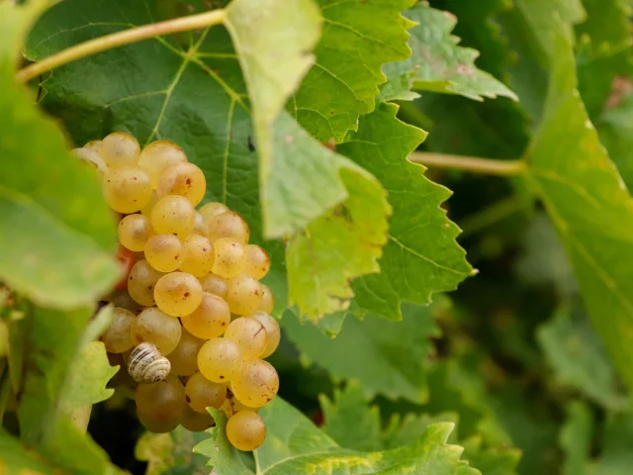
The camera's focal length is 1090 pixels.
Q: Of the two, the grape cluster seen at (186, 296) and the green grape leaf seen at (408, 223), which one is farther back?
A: green grape leaf
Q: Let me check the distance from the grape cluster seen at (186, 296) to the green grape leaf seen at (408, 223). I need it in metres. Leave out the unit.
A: 0.105
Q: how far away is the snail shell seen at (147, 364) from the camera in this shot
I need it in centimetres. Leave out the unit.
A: 31.1
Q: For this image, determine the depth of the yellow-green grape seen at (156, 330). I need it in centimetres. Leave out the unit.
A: 31.8
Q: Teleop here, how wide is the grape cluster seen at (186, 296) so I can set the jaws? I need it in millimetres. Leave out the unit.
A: 54
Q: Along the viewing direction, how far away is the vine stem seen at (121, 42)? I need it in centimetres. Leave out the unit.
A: 31.2
